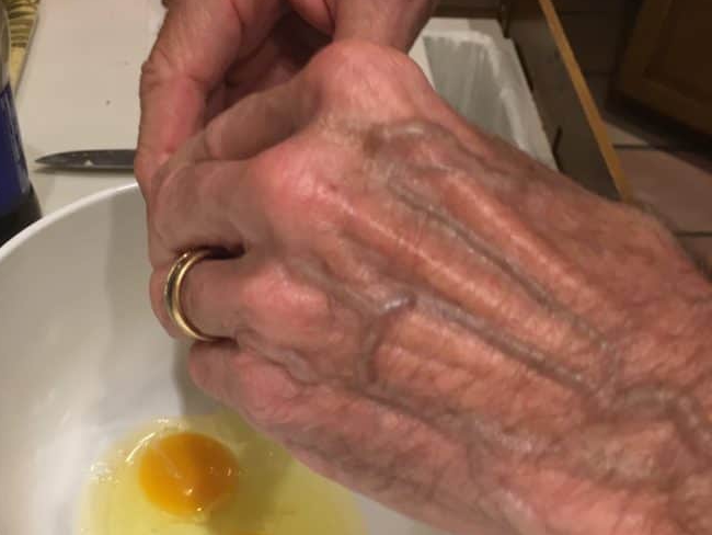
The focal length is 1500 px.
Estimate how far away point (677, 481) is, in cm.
62.2
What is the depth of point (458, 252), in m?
0.649
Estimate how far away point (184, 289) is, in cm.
73.1
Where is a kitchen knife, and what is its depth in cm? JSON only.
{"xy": [89, 161], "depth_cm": 102.0}
